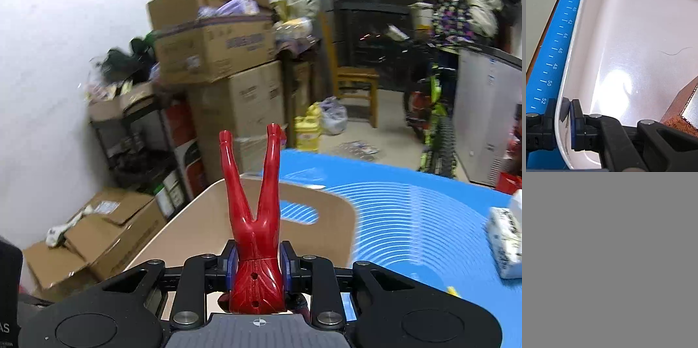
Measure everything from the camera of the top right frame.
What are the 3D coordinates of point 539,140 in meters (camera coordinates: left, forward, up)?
(0.030, 0.098, -0.024)

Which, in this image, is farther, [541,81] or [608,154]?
[541,81]

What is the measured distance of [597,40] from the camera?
9.92 inches

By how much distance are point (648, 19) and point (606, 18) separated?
0.055m

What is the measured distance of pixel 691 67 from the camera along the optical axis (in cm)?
27.2

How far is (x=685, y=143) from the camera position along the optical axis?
0.084 metres

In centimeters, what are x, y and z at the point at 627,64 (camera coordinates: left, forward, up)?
(-1.7, 25.8, 2.3)

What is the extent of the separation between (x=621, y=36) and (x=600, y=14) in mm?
35

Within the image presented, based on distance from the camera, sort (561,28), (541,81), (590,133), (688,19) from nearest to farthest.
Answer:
(590,133) < (541,81) < (561,28) < (688,19)

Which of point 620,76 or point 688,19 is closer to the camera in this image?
point 620,76

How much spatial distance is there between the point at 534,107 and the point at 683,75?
0.543 ft

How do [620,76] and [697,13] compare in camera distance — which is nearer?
[620,76]

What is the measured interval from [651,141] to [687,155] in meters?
0.015

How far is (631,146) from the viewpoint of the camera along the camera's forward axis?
0.080m

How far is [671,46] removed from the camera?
278 millimetres

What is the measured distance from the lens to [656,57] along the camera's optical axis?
269 millimetres

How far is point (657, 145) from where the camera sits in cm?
8.0

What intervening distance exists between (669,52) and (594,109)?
0.112 metres

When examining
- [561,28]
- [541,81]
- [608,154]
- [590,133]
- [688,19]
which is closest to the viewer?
[608,154]

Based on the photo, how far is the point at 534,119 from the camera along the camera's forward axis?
0.342ft

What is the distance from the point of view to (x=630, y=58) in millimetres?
262

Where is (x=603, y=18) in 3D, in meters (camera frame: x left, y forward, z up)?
(0.009, 0.266, 0.077)

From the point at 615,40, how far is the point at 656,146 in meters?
0.199
